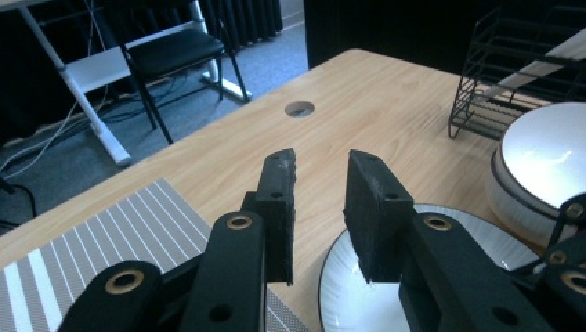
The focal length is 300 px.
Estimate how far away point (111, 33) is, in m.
1.659
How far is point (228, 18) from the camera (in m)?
2.119
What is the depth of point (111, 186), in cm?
40.0
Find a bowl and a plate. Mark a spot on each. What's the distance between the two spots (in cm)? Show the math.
Bowl: at (535, 177), depth ≈ 24.0 cm
Plate: at (361, 307), depth ≈ 24.1 cm
Difference across the image ≈ 17.5 cm
Depth difference = 24.1 - 24.0 = 0.1 cm
Distance = sqrt(difference across the image^2 + depth difference^2) = sqrt(17.5^2 + 0.1^2) = 17.5 cm
